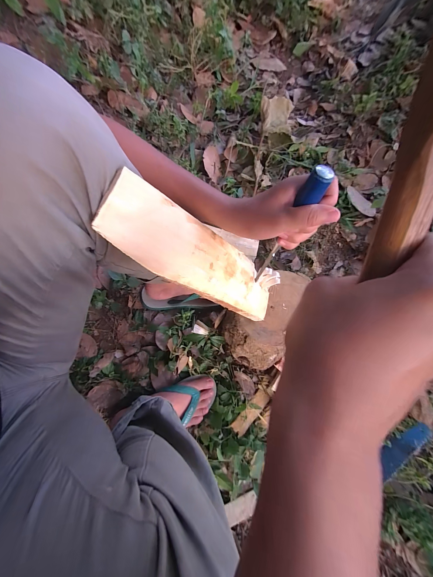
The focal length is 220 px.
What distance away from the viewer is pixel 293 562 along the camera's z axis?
0.254 ft

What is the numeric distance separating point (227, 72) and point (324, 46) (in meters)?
0.431

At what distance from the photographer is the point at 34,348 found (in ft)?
1.046

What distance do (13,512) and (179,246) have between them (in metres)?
0.292

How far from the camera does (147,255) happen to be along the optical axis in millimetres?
244

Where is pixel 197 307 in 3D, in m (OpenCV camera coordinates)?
(-0.053, 0.052, 0.606)

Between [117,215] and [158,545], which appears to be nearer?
[158,545]

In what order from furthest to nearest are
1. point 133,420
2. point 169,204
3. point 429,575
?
point 429,575 > point 133,420 > point 169,204

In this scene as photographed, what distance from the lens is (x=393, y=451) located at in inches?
19.59

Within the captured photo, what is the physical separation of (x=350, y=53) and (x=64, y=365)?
4.842 ft

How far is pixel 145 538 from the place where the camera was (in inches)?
6.21

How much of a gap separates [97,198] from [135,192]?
0.120 ft

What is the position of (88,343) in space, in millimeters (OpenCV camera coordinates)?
(-319, 137, 552)

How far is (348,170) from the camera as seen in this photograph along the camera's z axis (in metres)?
0.750

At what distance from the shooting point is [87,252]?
0.758 ft

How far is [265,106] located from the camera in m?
0.663

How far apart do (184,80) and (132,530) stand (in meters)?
1.153

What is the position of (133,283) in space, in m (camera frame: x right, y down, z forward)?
(-0.225, -0.013, 0.600)

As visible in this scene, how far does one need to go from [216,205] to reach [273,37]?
1157 millimetres

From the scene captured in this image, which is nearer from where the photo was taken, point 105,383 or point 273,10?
point 105,383

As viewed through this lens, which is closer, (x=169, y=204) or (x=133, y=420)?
(x=169, y=204)

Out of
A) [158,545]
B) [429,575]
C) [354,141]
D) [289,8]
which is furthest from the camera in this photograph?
[289,8]

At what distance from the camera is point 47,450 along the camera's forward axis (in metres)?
0.246
